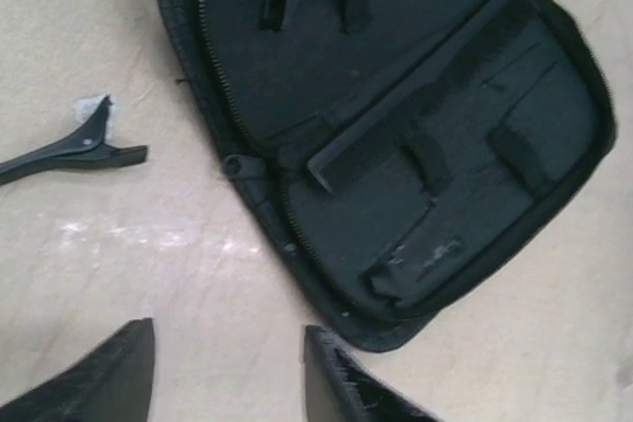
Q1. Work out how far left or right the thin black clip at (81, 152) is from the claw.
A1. Left 54mm

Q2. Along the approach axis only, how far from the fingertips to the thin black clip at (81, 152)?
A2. Around 81mm

